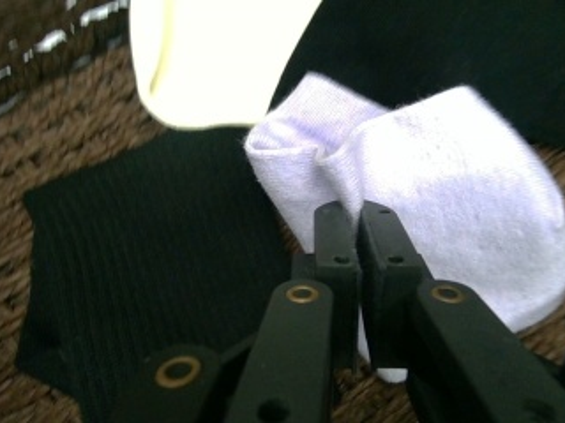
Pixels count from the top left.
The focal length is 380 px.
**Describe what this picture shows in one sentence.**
A dark gripper is pinching a pale lavender-white piece of fabric above a brown woven surface, with black fabric items and a pale cream item around it.

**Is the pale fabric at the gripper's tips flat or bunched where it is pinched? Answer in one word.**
Bunched

**please estimate depth for point [189, 254]
Report lengths in inches.**
5.1 inches.

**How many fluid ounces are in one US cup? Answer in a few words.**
Eight fluid ounces

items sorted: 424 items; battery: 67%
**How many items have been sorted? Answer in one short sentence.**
424 items have been sorted.

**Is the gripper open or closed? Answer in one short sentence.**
The gripper is closed on the pale fabric.

**Need depth of the black sock at [149, 265] from the camera. Report lengths in inches.**
5.0 inches.

